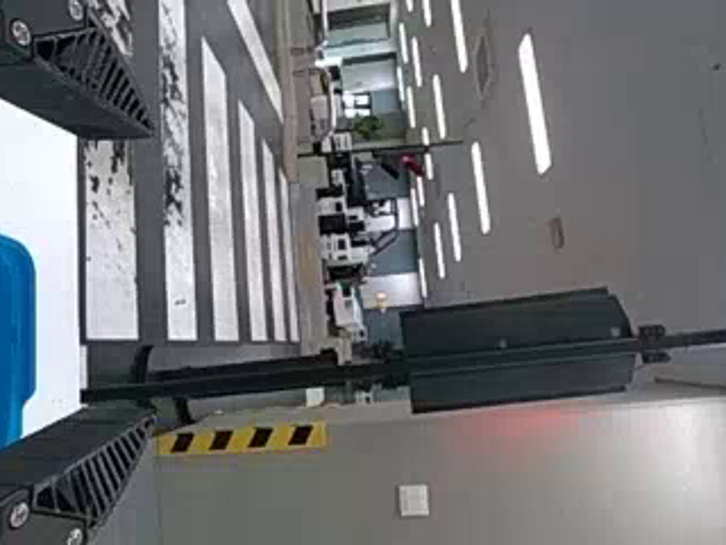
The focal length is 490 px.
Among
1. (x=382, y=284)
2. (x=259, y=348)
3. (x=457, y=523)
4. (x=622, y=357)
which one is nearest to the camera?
(x=622, y=357)

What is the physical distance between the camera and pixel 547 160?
4090 millimetres

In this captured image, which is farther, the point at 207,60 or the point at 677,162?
the point at 207,60

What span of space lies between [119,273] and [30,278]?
2040 mm

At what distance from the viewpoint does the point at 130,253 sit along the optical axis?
234.0 centimetres

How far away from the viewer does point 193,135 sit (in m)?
3.446

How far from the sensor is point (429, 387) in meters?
1.709

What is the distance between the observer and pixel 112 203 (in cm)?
223.6

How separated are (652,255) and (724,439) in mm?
1049

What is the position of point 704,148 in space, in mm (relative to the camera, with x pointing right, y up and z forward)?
(1648, 601, 2477)

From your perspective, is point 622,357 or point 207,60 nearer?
point 622,357

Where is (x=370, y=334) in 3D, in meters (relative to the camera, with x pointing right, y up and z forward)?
(0.098, -0.893, 7.103)

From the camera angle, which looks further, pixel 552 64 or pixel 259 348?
pixel 259 348

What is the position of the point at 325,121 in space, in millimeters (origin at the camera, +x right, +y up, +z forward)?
(-595, 2350, 7626)

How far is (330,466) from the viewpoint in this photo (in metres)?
2.244

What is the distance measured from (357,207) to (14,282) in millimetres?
7174

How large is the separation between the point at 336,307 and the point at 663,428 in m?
5.220

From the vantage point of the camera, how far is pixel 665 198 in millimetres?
2754

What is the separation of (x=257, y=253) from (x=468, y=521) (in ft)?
10.829

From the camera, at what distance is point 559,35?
3.831 metres

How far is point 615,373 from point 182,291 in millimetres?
2313

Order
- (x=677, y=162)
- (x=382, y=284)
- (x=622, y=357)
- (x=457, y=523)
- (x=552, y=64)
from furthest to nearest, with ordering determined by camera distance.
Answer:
1. (x=382, y=284)
2. (x=552, y=64)
3. (x=677, y=162)
4. (x=457, y=523)
5. (x=622, y=357)

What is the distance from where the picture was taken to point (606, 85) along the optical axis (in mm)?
3250
